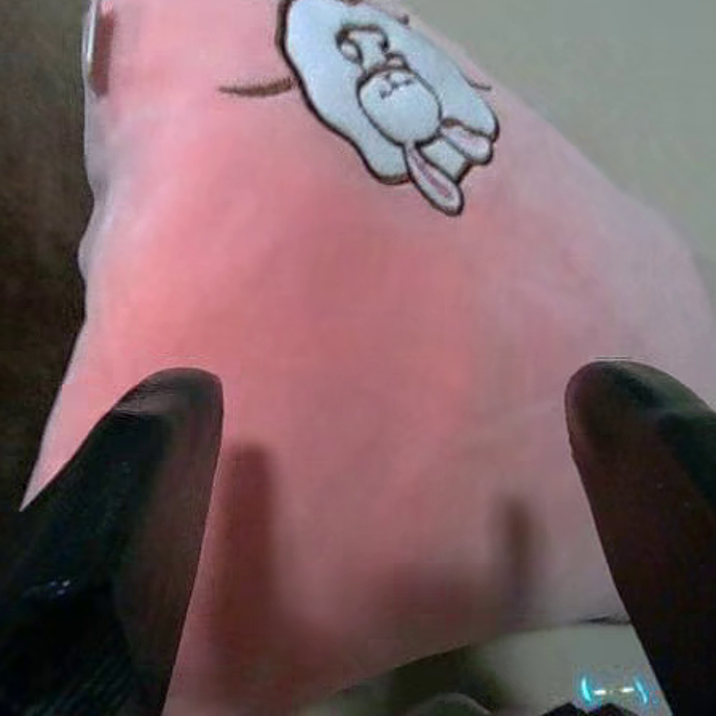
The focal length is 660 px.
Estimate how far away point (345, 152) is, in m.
0.16
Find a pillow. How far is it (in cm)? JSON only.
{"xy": [340, 225], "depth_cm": 15.4}
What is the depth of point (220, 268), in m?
0.14
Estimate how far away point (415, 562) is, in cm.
14.9
